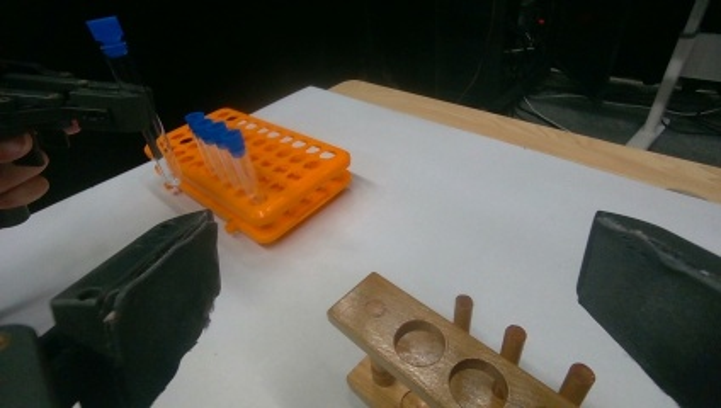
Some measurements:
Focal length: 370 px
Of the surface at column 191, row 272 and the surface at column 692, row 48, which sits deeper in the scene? the surface at column 692, row 48
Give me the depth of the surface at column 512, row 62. 1.7 metres
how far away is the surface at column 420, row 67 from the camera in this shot 1.6 metres
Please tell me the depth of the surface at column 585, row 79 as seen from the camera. 1.6 metres
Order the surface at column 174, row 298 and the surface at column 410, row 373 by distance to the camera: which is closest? the surface at column 174, row 298
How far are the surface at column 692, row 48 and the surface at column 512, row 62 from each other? 0.6 metres
